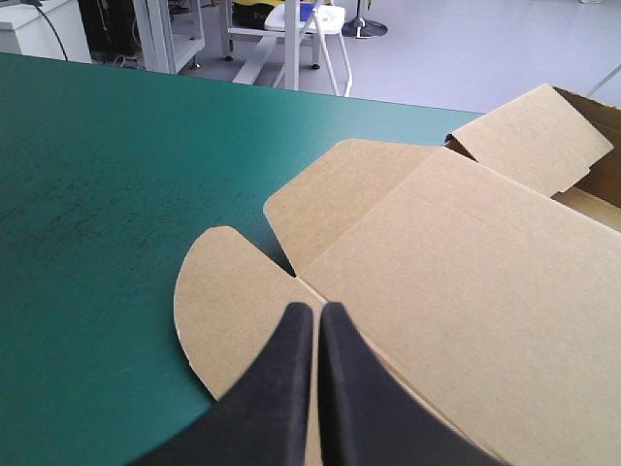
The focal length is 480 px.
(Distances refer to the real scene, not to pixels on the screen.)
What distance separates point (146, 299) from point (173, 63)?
71.31 inches

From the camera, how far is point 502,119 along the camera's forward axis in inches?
18.38

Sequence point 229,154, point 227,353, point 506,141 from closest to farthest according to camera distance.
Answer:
point 227,353 < point 506,141 < point 229,154

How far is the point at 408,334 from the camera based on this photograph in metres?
0.305

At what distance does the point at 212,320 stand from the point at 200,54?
8.645 ft

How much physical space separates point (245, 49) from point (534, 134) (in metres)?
2.612

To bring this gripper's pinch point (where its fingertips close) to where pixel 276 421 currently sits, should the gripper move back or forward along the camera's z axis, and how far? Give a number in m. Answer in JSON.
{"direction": "back", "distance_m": 0.053}

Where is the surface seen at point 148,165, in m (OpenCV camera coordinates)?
(-0.187, -0.053, 0.561)

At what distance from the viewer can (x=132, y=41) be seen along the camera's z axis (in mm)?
2174

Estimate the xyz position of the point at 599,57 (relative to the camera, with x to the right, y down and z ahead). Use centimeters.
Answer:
(183.5, -96.9, 306.3)

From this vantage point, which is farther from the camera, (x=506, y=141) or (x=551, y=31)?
(x=551, y=31)

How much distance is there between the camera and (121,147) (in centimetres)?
59.1

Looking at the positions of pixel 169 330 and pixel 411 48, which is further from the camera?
pixel 411 48

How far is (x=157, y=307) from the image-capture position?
0.390 meters

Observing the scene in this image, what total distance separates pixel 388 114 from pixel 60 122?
449 mm

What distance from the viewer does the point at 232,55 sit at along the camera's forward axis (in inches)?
108.41

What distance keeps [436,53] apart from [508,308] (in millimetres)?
2940

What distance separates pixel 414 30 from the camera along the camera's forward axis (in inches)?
131.10

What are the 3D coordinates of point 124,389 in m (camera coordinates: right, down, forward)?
(-0.126, 0.122, 0.331)

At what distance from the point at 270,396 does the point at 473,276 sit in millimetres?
274

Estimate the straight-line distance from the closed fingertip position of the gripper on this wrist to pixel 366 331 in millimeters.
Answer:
198

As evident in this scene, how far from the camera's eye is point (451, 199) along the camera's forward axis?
374mm

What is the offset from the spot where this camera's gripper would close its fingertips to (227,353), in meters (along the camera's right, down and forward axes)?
(-0.059, 0.068, 0.214)

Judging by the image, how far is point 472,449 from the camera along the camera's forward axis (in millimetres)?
64

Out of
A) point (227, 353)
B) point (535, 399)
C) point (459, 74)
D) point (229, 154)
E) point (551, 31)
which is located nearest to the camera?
point (535, 399)

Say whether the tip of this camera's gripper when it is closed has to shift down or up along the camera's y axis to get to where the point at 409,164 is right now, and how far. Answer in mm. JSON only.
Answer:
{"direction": "up", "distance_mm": 72}

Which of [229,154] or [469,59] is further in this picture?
[469,59]
